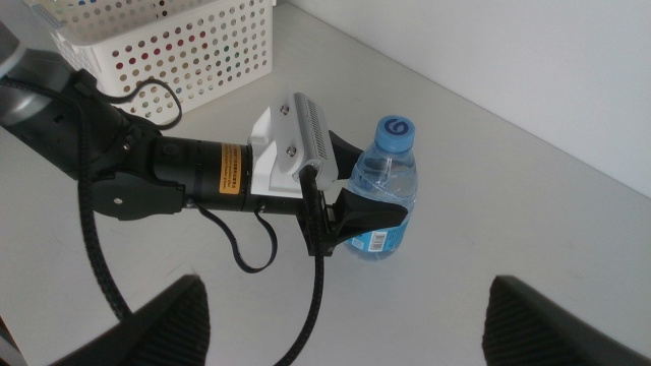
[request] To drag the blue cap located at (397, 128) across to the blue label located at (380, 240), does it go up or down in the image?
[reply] Down.
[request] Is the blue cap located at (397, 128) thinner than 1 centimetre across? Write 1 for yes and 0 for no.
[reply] 0
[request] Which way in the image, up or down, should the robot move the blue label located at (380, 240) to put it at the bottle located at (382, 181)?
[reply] Up.
